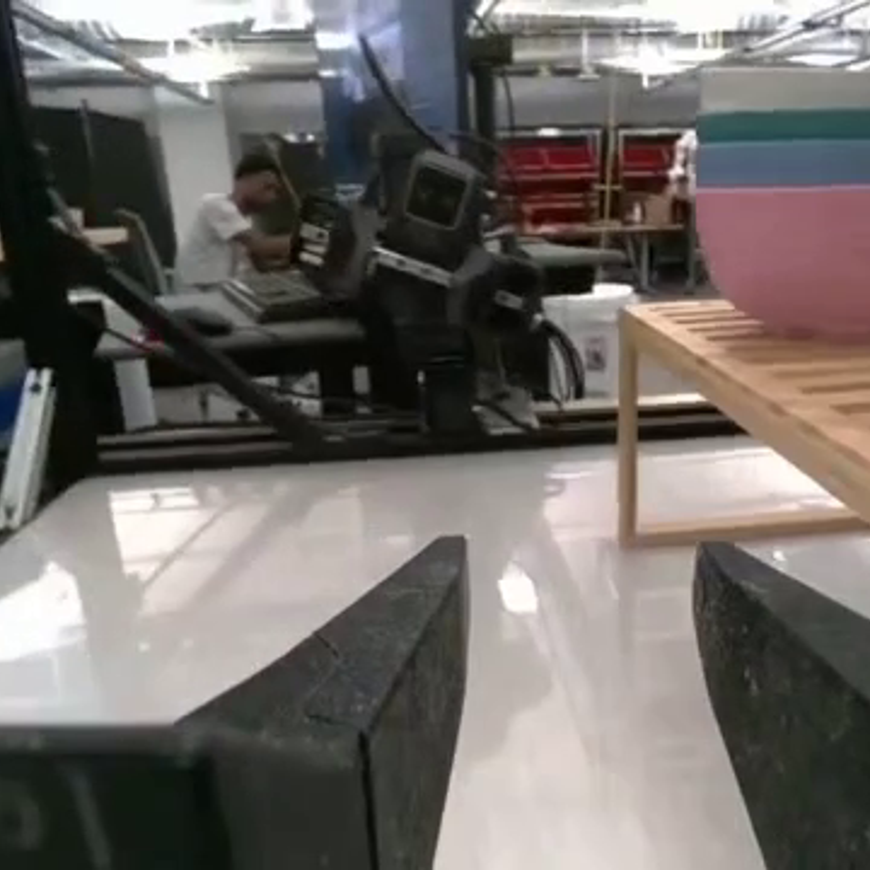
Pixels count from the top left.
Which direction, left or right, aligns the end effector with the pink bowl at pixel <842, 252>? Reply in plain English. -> I'd say right.
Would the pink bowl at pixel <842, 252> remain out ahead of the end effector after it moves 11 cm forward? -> yes
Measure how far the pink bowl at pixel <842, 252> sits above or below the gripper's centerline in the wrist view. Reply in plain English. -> About 1.2 cm up.
